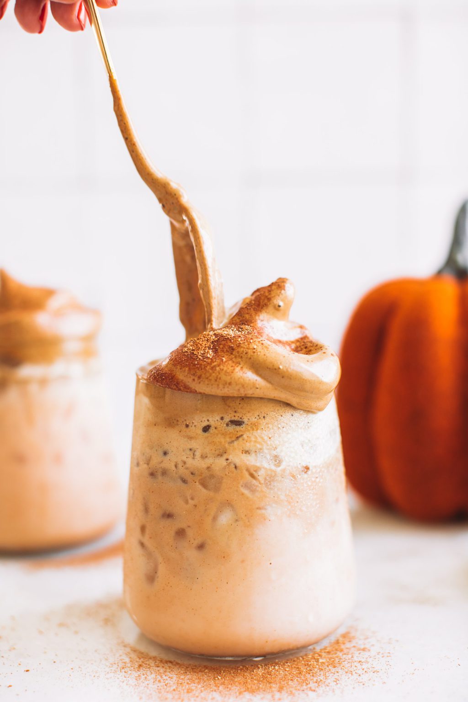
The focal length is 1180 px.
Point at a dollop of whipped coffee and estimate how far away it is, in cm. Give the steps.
Position in the image: (247, 330)
Edge pixels: (109, 80), (300, 408)
Span in the image = sqrt((300 - 109)^2 + (408 - 80)^2) = 380 px
Real span ≈ 13.8 cm
Depth = focal length * real span / span in the image = 1180 * 13.8 / 380 = 42.9 cm
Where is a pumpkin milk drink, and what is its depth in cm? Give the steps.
Position in the image: (233, 465)
Edge pixels: (111, 78), (254, 655)
Span in the image = sqrt((254 - 111)^2 + (655 - 78)^2) = 594 px
Real span ≈ 21.4 cm
Depth = focal length * real span / span in the image = 1180 * 21.4 / 594 = 42.5 cm
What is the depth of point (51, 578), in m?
0.510
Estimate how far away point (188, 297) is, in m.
0.469
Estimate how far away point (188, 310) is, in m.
0.471
